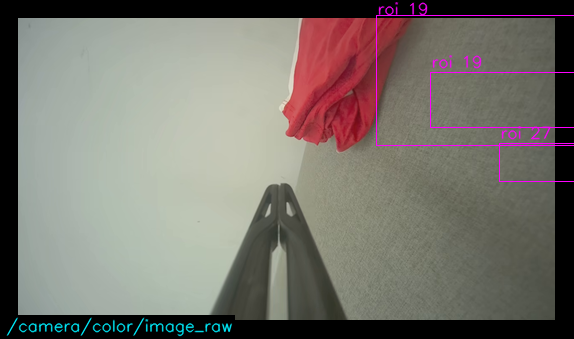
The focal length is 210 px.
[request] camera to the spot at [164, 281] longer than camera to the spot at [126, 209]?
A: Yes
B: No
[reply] A
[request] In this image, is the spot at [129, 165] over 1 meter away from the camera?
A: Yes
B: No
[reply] B
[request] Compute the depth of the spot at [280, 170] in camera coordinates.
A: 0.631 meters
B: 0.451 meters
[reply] A
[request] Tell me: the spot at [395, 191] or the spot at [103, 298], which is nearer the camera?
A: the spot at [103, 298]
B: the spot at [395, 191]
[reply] B
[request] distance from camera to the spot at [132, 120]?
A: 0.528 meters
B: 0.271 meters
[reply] A
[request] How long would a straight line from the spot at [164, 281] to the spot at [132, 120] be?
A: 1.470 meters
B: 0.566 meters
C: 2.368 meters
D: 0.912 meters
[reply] B
